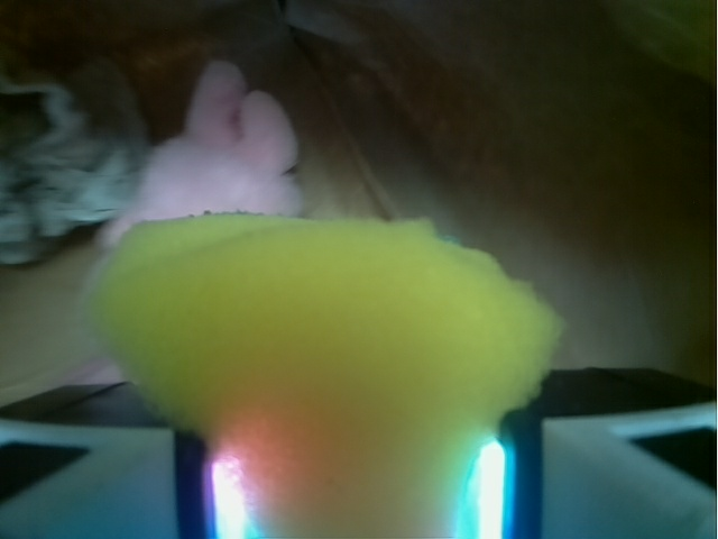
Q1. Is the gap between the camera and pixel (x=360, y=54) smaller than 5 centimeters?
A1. No

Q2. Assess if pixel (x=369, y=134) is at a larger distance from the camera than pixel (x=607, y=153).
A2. Yes

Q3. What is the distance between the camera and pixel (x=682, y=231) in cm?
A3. 7.5 centimeters

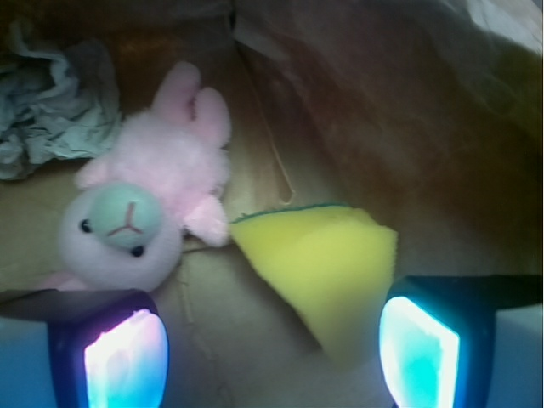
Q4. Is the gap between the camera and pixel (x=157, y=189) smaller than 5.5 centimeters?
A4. No

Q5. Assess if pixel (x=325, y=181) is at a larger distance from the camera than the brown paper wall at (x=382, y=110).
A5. Yes

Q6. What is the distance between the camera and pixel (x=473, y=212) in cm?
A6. 8.6 centimeters

